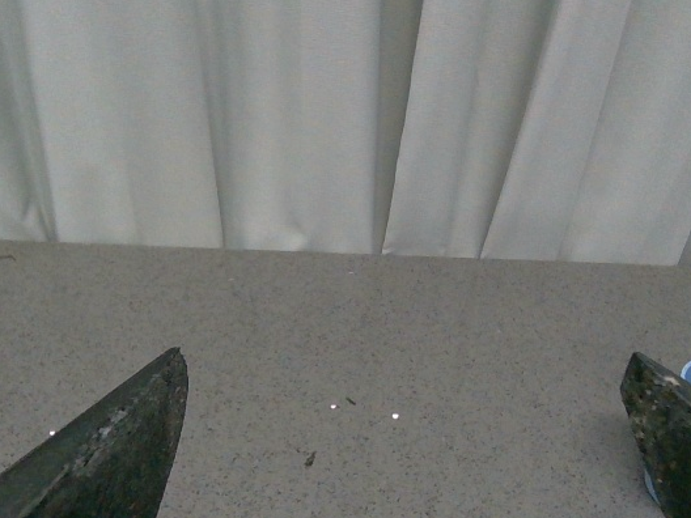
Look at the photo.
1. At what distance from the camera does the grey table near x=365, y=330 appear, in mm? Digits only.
535
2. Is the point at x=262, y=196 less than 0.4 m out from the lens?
no
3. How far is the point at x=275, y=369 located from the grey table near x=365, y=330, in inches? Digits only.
4.1
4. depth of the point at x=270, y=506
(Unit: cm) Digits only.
36.3
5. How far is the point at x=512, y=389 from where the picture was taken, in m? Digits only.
0.474
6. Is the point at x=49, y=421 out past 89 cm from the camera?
no
